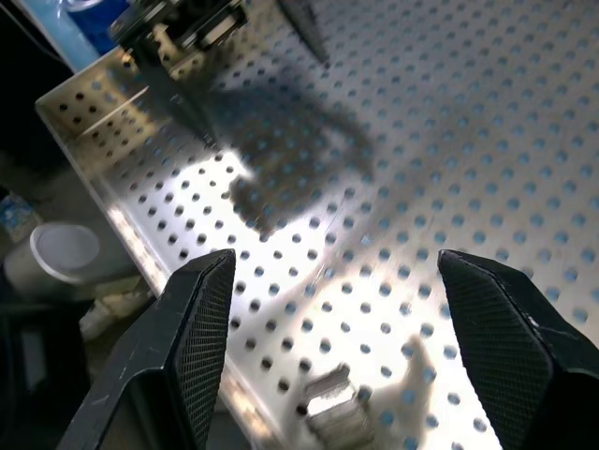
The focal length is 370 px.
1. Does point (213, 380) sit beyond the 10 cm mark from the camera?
No
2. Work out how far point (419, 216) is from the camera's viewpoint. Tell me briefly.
21.5 cm from the camera.
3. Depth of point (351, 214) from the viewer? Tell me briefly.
Point (351, 214) sits about 22.4 cm away.
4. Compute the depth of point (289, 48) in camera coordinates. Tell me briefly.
About 29.5 cm.
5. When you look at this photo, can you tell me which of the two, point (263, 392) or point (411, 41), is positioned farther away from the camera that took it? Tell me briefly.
It's point (411, 41).
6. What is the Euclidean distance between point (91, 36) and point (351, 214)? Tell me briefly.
The distance is about 25.3 cm.
